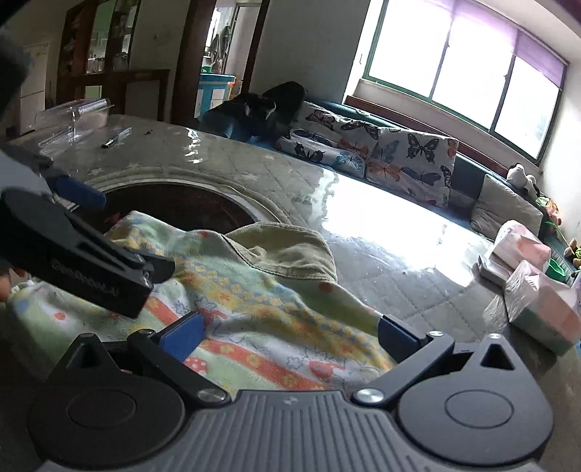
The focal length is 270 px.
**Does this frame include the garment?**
yes

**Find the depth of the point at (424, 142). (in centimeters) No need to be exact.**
roughly 149 cm

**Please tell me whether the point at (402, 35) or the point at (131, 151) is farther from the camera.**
the point at (402, 35)

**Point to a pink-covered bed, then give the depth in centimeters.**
I can't see the pink-covered bed here.

